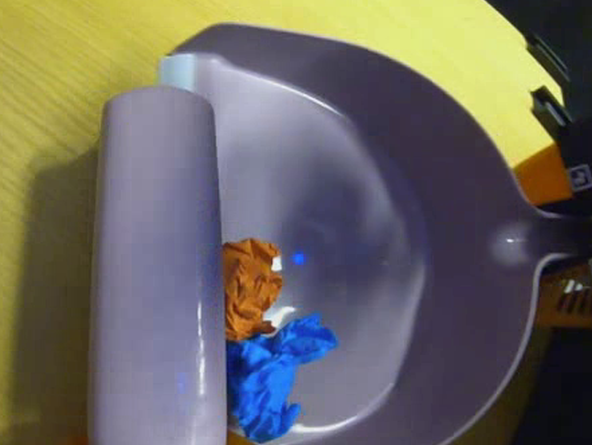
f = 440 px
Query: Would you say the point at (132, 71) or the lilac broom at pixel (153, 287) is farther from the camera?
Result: the point at (132, 71)
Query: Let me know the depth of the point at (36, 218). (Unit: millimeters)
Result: The point at (36, 218) sits about 133mm away.
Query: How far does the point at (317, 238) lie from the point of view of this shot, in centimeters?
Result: 18cm, roughly.
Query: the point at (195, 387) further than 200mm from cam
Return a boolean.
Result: False
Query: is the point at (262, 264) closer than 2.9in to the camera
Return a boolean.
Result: False
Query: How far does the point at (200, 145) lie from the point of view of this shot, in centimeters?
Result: Estimated at 13cm.
